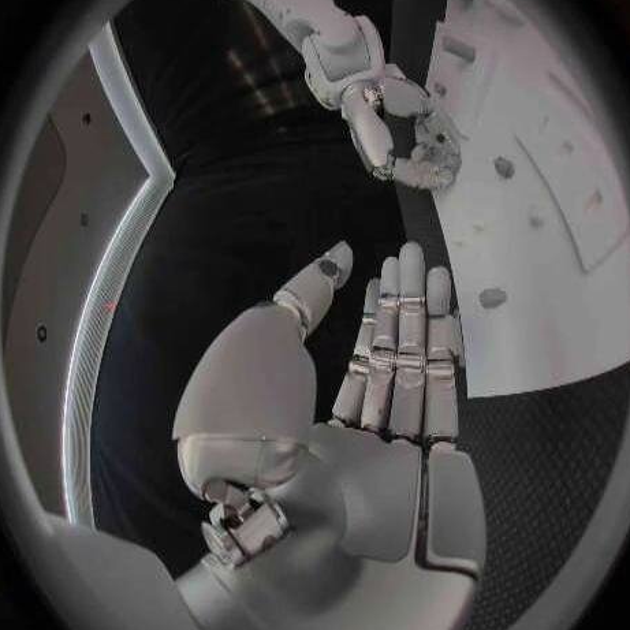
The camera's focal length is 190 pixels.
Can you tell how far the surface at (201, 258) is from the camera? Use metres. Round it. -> About 0.88 m.
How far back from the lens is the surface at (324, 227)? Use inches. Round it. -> About 33 in.
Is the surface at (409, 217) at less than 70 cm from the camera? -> Yes.
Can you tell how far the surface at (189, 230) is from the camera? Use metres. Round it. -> About 0.98 m.
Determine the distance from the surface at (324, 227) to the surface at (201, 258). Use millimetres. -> About 660 mm.
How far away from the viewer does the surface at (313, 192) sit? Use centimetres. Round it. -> About 95 cm.
